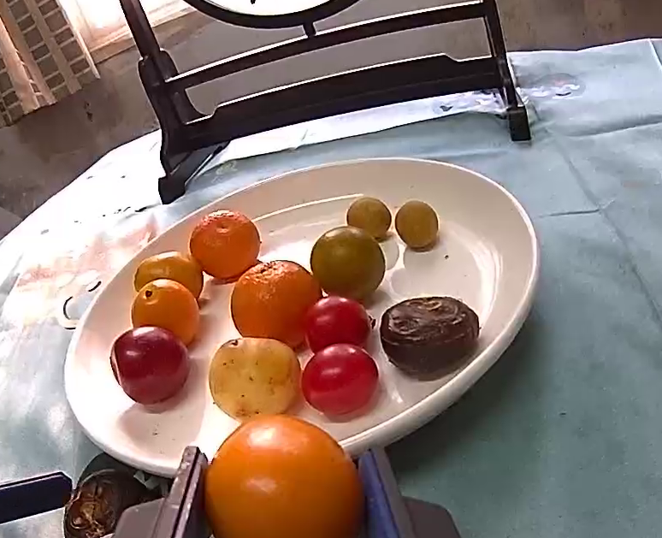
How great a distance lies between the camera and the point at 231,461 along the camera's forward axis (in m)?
0.10

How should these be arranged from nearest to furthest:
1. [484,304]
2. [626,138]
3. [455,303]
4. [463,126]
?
[455,303] < [484,304] < [626,138] < [463,126]

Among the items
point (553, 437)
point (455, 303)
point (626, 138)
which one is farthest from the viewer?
point (626, 138)

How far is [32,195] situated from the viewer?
1.44 m

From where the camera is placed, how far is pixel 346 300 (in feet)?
0.77

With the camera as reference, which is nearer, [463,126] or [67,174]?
[463,126]

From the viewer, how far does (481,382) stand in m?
0.21

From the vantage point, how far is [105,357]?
10.96 inches

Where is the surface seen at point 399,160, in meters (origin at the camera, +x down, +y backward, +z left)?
(-0.074, -0.349, -0.047)

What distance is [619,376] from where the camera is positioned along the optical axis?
0.635ft

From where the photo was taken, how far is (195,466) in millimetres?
106

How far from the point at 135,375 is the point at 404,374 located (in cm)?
12.6

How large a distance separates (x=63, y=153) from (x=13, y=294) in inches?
43.05

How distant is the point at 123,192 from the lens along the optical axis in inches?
22.92

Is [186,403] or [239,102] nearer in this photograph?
[186,403]

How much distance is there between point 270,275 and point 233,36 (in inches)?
40.47

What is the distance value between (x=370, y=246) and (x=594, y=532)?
0.560 feet

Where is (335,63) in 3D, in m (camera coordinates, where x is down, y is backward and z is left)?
(-0.449, -1.091, -0.016)

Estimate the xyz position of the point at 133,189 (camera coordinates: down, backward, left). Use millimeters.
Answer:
(-97, -580, 227)

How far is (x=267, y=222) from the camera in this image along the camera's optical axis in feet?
1.21

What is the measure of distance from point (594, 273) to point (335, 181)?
188 millimetres

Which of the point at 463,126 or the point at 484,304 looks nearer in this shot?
the point at 484,304

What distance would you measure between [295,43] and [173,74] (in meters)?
0.15
